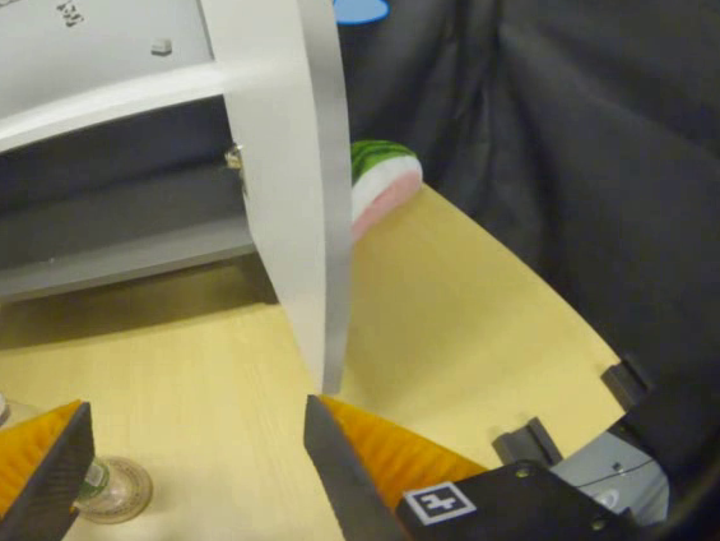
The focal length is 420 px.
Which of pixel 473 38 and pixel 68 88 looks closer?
pixel 68 88

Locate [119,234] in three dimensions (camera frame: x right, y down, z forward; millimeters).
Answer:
(-332, -56, 491)

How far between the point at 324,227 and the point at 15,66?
0.624 meters

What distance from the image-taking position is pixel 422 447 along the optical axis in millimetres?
122

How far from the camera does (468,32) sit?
0.756 meters

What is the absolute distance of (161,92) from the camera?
328 mm

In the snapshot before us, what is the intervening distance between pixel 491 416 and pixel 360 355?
0.191m

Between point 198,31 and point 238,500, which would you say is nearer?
point 238,500

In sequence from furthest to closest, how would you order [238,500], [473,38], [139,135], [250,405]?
[473,38]
[139,135]
[250,405]
[238,500]

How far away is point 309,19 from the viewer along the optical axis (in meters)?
0.133

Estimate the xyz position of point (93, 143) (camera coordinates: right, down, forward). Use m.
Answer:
(-0.422, -0.241, 0.528)

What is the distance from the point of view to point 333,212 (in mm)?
193

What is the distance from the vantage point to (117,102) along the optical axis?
31.5cm

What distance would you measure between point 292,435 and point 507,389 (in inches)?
10.36

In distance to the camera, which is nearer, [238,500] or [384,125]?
[238,500]

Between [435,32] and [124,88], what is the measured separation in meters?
0.655

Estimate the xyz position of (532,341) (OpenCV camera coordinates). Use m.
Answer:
(0.246, 0.107, 0.515)

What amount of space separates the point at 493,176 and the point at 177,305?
88.5cm

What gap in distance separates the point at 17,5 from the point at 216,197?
498 mm

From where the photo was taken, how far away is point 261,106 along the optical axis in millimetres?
237

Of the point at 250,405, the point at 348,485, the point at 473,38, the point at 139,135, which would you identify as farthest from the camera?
the point at 473,38

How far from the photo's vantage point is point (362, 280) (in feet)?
1.975

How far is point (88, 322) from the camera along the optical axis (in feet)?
1.710
